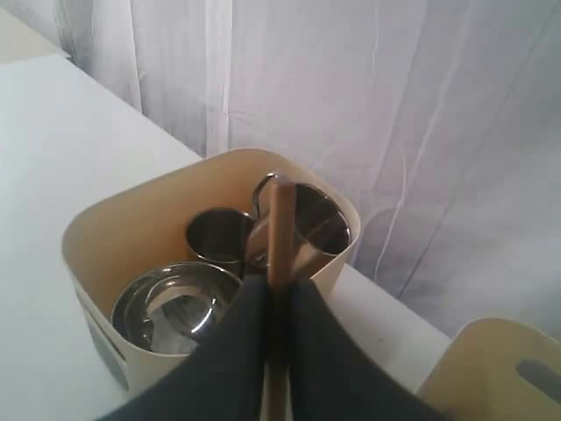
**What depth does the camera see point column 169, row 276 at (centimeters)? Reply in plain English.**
The camera is 40.0 centimeters from point column 169, row 276.

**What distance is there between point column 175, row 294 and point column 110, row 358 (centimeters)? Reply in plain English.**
Approximately 7.5 centimeters.

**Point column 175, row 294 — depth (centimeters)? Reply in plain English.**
It's about 39.3 centimeters away.

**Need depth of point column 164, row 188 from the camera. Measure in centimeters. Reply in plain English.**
The camera is 43.2 centimeters from point column 164, row 188.

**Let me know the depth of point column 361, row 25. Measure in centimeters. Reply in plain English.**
The camera is 45.7 centimeters from point column 361, row 25.

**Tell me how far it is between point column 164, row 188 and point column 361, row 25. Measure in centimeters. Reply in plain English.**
It comes to 26.5 centimeters.

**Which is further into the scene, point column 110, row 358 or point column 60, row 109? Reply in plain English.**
Point column 60, row 109 lies farther out.

